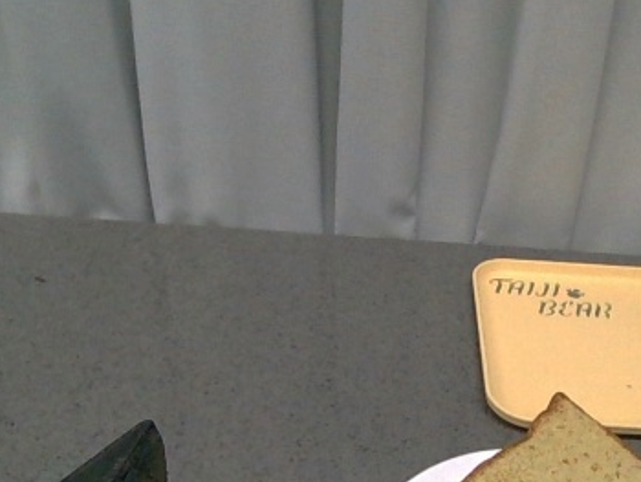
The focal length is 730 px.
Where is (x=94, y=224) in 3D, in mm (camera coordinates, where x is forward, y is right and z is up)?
(779, -229, 15)

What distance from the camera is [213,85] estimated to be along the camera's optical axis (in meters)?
0.697

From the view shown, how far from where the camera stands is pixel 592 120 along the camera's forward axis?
2.152 ft

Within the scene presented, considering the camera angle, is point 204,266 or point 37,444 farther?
point 204,266

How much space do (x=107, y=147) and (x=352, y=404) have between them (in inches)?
15.33

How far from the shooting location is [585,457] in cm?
36.2

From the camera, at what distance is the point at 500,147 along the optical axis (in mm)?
677

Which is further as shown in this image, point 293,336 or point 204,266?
point 204,266

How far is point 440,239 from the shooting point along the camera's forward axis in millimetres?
747

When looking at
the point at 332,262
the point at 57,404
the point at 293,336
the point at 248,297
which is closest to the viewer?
the point at 57,404

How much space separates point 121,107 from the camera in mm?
737

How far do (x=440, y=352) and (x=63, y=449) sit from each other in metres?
0.284

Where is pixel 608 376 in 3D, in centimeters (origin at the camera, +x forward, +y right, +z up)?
(54.4, 22.5, -10.5)

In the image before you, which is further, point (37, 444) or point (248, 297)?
point (248, 297)

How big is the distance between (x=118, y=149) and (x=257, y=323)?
0.258m

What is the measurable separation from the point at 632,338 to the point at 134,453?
1.899 ft

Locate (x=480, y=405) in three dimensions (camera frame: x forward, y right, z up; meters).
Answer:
(0.518, 0.117, -0.120)

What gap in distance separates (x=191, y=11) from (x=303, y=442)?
38.9 centimetres

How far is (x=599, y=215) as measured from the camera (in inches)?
27.83

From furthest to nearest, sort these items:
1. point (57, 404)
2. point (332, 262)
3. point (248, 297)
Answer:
point (332, 262)
point (248, 297)
point (57, 404)

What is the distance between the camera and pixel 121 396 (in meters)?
0.533

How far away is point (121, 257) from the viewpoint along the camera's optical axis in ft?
2.346

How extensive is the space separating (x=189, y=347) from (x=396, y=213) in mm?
258
